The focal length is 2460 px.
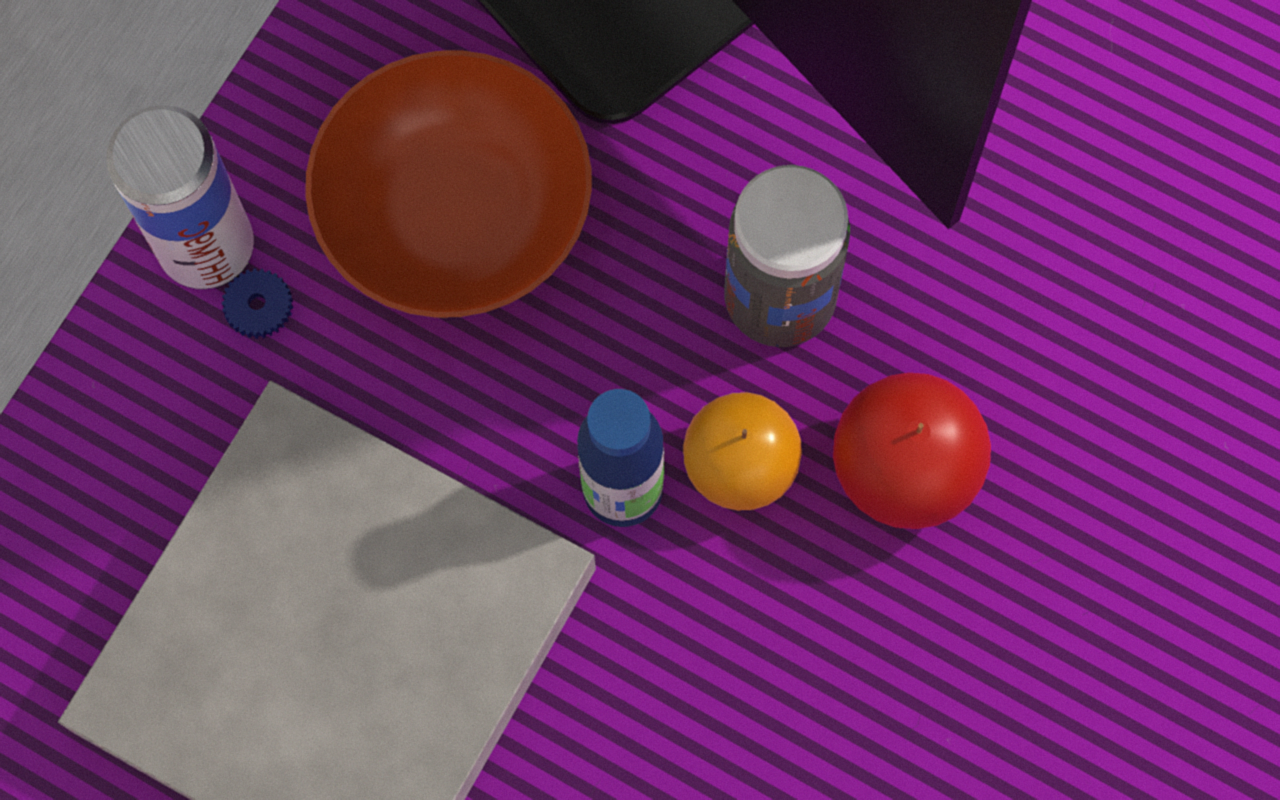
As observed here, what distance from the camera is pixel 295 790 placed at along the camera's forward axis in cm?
122.3

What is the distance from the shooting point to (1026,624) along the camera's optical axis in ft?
4.196

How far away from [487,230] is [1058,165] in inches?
12.40

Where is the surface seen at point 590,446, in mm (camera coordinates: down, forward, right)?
(23, 1196, -24)

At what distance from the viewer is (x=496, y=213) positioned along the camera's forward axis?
4.403ft

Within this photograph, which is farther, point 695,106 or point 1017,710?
point 695,106

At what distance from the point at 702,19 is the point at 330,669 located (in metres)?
0.416

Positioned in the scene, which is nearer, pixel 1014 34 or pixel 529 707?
pixel 1014 34

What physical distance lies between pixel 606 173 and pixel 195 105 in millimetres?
966

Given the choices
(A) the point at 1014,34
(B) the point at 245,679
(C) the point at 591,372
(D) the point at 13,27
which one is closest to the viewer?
(A) the point at 1014,34

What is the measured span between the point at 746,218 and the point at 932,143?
9.8 centimetres

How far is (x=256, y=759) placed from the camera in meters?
1.228

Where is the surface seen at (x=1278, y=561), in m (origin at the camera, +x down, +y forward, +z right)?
(0.084, 1.288, 0.334)

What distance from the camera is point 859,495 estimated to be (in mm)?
1251

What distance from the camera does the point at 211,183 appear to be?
122.5 cm

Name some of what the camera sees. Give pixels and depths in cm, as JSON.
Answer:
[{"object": "box", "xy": [329, 624], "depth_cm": 124.7}, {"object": "can", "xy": [180, 196], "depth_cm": 121.0}]

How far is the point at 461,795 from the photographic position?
123.8cm

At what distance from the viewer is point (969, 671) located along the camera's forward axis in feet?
4.174
